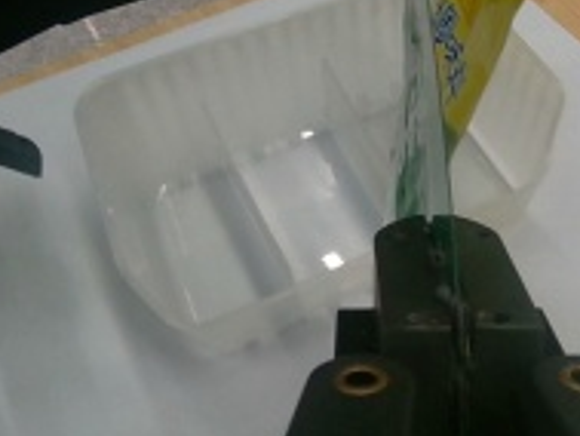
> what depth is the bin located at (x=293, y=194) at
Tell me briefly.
Depth: 0.427 metres.
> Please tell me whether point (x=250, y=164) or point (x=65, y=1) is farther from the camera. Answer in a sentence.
Point (x=65, y=1), it's more distant.
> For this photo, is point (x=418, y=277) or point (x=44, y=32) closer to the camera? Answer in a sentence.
Point (x=418, y=277) is closer to the camera.
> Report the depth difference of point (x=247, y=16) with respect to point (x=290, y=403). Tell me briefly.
Close to 0.195 metres.
